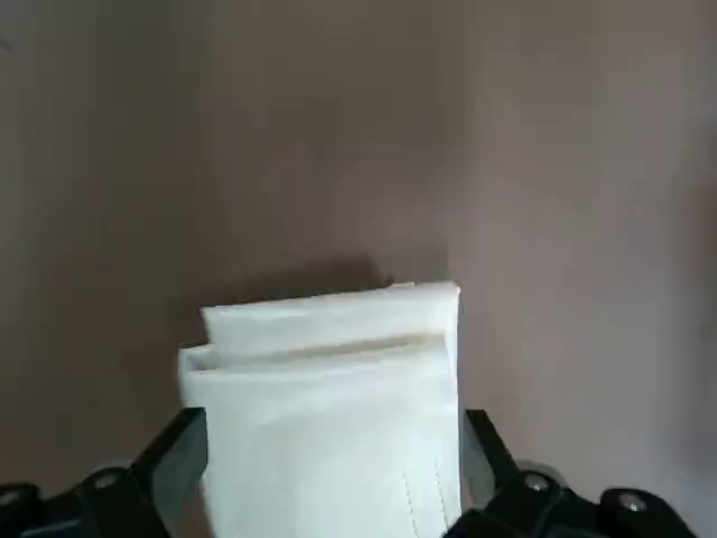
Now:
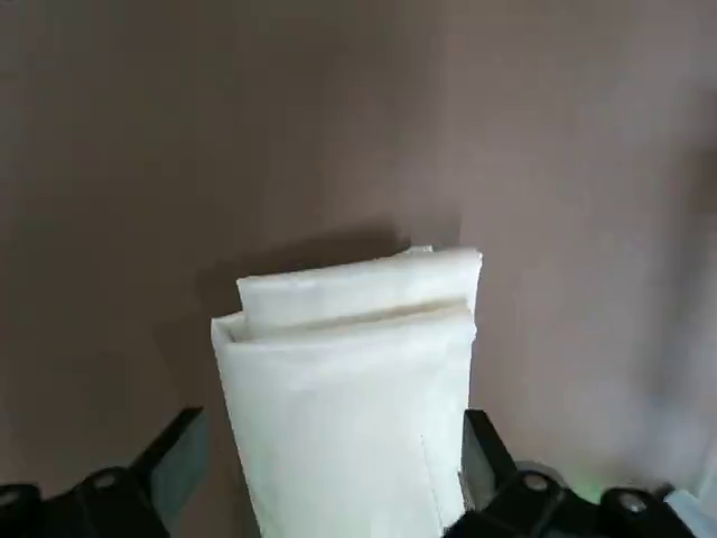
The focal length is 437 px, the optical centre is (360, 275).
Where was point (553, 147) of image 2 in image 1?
[545, 186]
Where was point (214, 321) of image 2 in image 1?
[181, 350]
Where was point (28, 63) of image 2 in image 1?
[16, 103]
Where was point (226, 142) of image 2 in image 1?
[201, 176]
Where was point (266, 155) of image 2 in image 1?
[240, 189]
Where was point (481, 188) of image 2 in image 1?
[468, 226]
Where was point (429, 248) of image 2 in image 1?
[411, 283]
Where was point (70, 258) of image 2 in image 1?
[41, 283]
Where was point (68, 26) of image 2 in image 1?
[56, 72]
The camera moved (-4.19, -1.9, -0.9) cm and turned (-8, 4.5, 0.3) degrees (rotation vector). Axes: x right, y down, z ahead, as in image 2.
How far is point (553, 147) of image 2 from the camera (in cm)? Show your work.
Match in image 1: (545, 186)
Lens distortion: small
Corrected for the turn = (545, 186) rotated by (8, -4.5, -0.3) degrees = (511, 123)
Shift in x = 511 - 553 = -42 px
Pixels from centre = 511 - 360 = 151 px
Depth = (focal length * move right - pixels from centre * move ahead) / shift = (437 * (-4.19) - 151 * (-0.9)) / (-42) = (-1831.03 - (-135.9)) / (-42) = -1695.13 / (-42) = 40.4 cm
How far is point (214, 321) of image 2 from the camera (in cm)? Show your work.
Match in image 1: (181, 350)
Lens distortion: small
Corrected for the turn = (181, 350) rotated by (8, -4.5, -0.3) degrees = (143, 291)
Shift in x = 143 - 214 = -71 px
Pixels from centre = 143 - 360 = -217 px
Depth = (focal length * move right - pixels from centre * move ahead) / shift = (437 * (-4.19) - (-217) * (-0.9)) / (-71) = (-1831.03 - 195.3) / (-71) = -2026.33 / (-71) = 28.5 cm
